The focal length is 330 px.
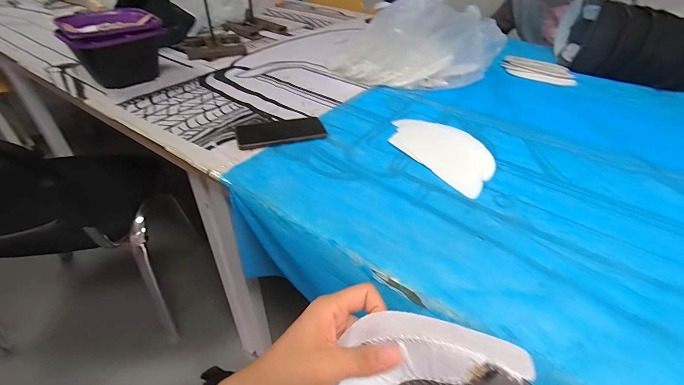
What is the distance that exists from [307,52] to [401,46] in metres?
0.399

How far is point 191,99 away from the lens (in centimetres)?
74.4

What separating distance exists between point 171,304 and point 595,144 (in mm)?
1262

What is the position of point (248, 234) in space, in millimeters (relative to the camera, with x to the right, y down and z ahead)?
(-156, 69, 544)

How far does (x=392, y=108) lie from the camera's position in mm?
724

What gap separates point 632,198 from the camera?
519 millimetres

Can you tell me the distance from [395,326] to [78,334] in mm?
1354

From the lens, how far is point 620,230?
45.6cm

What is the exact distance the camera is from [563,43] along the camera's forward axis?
3.475 ft

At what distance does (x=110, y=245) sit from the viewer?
0.892m

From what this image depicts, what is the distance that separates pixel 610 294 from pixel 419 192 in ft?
0.851

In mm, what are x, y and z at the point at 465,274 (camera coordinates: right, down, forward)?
(148, 98, 391)

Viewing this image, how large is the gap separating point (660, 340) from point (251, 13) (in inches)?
54.57

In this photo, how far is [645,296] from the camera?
0.374m

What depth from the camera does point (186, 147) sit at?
23.30 inches

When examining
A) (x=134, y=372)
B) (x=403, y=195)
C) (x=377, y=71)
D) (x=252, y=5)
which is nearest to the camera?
(x=403, y=195)

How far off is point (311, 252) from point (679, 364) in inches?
15.76

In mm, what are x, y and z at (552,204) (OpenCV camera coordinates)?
(322, 18, 499)

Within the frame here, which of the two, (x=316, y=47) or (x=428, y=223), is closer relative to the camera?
(x=428, y=223)

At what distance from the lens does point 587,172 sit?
1.882 ft

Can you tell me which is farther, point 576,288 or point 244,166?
point 244,166

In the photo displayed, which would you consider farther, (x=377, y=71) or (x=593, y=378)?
(x=377, y=71)

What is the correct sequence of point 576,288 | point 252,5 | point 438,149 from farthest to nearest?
point 252,5 → point 438,149 → point 576,288
